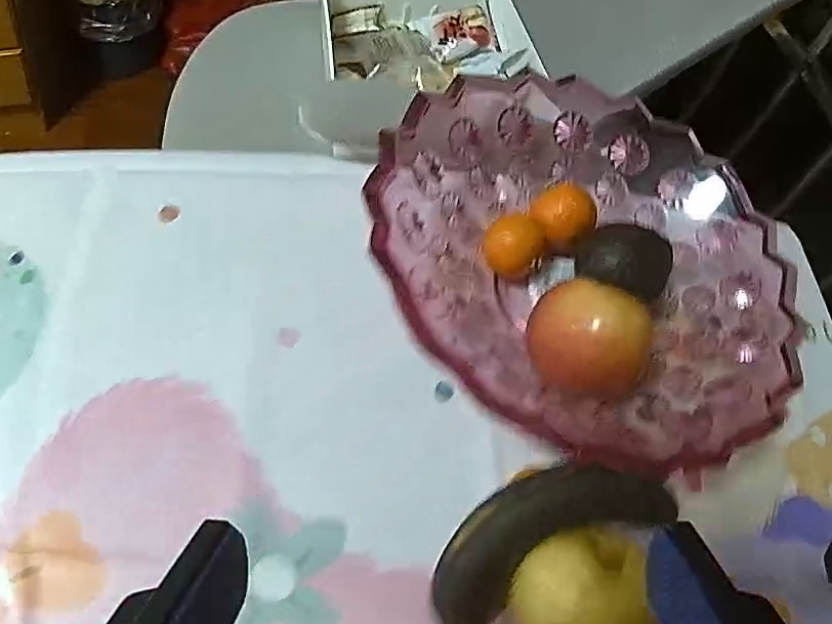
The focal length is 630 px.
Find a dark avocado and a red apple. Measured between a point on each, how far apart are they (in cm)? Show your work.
Dark avocado: at (627, 257), depth: about 35.2 cm
Red apple: at (587, 335), depth: about 31.0 cm
Difference across the image: about 5.9 cm
Depth difference = 35.2 - 31.0 = 4.2 cm
Distance = sqrt(difference across the image^2 + depth difference^2) = sqrt(5.9^2 + 4.2^2) = 7.2 cm
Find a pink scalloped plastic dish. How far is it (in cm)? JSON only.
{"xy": [473, 151], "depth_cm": 38.5}
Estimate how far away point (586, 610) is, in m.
0.25
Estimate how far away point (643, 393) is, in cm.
35.3
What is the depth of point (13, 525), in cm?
25.7
